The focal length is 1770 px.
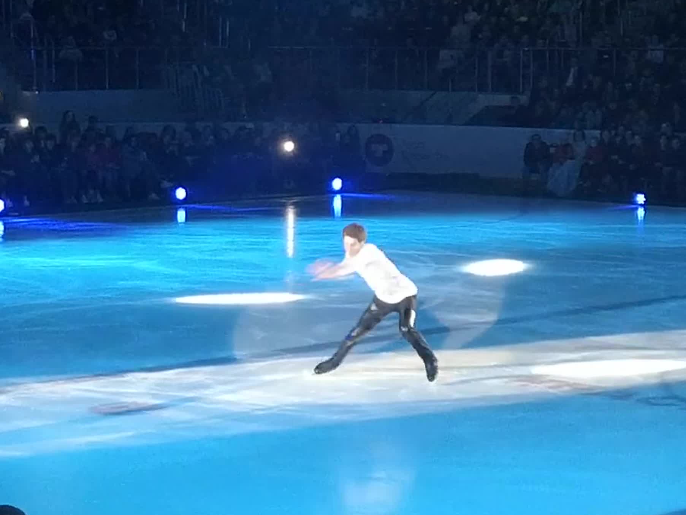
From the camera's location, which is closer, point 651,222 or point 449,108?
point 651,222

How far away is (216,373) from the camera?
13.9 meters

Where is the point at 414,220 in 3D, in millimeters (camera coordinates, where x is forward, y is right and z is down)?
(26162, 1049, -541)

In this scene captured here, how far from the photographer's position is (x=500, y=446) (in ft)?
36.9

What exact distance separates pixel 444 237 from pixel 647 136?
7.30 metres

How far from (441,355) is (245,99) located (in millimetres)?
22281

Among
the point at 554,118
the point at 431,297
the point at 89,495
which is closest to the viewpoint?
the point at 89,495

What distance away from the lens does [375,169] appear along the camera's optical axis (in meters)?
34.2

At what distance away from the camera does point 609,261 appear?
20.9 m

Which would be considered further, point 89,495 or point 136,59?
point 136,59

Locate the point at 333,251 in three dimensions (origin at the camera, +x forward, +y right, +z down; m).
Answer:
(22.23, -0.11, -0.07)

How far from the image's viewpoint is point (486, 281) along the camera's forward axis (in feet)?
63.3

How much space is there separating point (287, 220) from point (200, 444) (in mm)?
15196

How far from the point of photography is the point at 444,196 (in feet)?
100

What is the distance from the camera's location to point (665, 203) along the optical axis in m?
28.9

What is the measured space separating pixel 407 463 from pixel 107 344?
5.17m

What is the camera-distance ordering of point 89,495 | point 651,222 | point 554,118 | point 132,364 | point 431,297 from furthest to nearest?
point 554,118 → point 651,222 → point 431,297 → point 132,364 → point 89,495

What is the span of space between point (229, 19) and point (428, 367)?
26643 mm

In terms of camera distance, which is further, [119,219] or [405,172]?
[405,172]

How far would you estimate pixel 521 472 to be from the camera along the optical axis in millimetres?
10524

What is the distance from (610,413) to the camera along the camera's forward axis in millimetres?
12248

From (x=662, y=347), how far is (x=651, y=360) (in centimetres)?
63

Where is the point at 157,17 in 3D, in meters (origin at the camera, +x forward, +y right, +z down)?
(38.51, -4.02, -5.19)
